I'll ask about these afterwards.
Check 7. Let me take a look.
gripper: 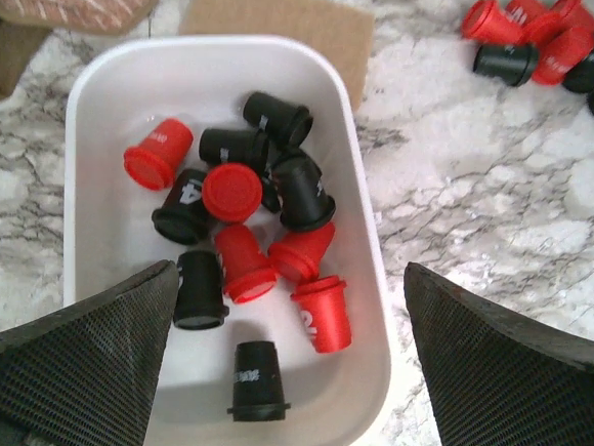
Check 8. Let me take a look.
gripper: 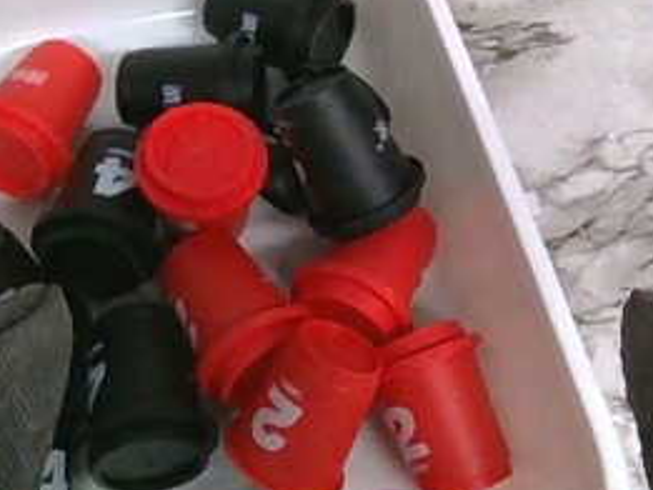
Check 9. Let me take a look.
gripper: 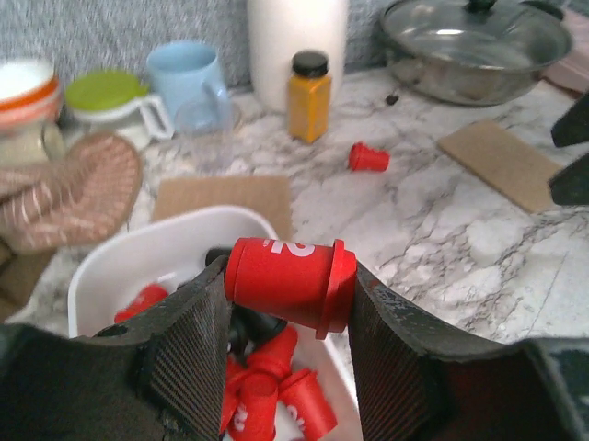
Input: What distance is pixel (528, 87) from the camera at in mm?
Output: 525mm
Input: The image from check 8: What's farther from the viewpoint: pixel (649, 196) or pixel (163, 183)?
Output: Pixel (649, 196)
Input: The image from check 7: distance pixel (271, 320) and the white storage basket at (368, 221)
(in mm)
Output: 94mm
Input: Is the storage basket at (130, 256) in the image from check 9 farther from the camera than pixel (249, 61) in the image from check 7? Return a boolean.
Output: True
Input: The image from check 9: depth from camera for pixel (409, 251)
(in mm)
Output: 372mm
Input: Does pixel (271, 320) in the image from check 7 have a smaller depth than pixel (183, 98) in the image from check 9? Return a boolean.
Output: True
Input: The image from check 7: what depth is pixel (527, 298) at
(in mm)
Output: 297mm
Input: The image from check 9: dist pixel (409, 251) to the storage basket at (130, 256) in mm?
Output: 268mm
